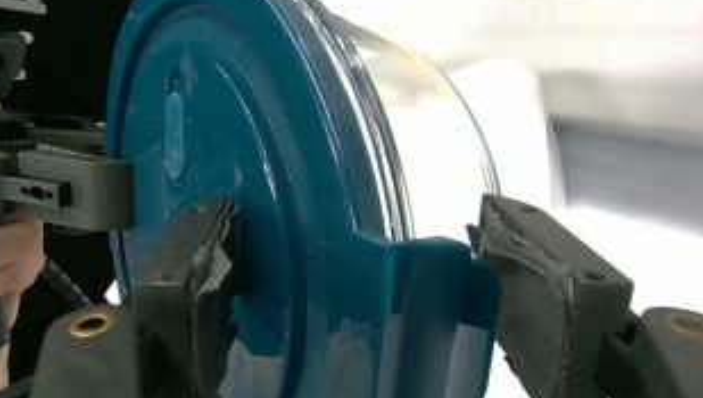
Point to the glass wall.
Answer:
[426,126]

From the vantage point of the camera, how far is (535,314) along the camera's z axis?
7.6cm

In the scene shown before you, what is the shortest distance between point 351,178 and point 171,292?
0.03 m

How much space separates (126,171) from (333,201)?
0.12 m

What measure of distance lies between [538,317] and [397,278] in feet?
0.08

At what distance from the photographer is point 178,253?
0.229 ft

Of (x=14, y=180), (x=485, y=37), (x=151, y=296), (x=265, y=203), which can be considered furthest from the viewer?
(x=485, y=37)

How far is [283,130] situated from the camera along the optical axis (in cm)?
8.3

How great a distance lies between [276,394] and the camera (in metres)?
0.09

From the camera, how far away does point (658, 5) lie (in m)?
0.30

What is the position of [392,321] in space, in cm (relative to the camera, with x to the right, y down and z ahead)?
(0.6, 1.7, 7.1)

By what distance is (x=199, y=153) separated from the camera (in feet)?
0.37

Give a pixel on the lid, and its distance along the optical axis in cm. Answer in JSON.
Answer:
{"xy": [210, 137], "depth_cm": 10.4}

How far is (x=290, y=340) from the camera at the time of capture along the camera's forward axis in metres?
0.09

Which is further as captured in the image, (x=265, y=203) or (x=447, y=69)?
(x=447, y=69)

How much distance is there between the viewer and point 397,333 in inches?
2.81

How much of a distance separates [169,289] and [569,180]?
0.27m

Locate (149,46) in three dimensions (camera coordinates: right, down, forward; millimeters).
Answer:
(-61, -46, 145)

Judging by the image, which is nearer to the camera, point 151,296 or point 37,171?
point 151,296
